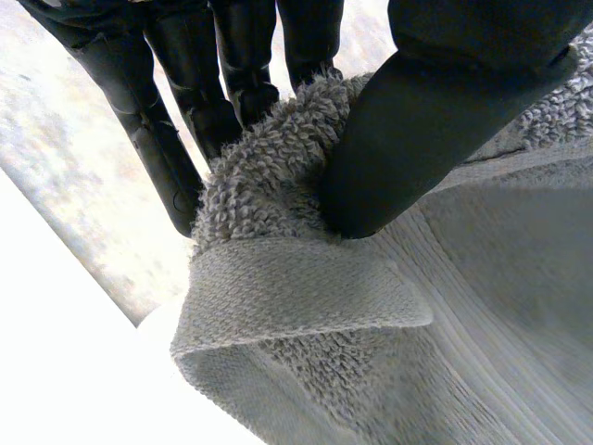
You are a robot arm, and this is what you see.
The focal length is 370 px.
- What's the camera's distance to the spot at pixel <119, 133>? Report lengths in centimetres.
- About 64.5 cm.
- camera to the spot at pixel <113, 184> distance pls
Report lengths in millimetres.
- Roughly 666 mm from the viewpoint.
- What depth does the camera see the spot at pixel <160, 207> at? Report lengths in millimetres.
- Close to 697 mm.
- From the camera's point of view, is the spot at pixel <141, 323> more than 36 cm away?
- Yes
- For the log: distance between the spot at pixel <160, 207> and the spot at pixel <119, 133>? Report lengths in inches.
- Straight line: 5.9 in.
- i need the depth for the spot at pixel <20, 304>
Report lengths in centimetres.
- It's about 55.9 cm away.
